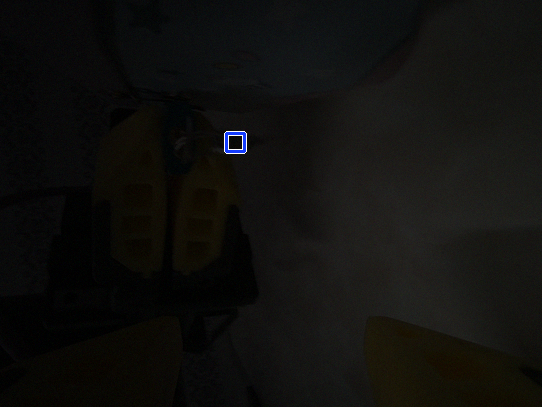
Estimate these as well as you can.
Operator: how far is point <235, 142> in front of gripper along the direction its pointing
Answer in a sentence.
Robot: Measured along the approach axis, the fingertips are short of point <235, 142> by 5.3 centimetres.
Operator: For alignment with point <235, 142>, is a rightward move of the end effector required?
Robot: no
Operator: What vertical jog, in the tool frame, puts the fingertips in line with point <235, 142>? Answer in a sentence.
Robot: In tool coordinates, the vertical delta from the gripper's pointing axis to point <235, 142> is 4.0 centimetres up.
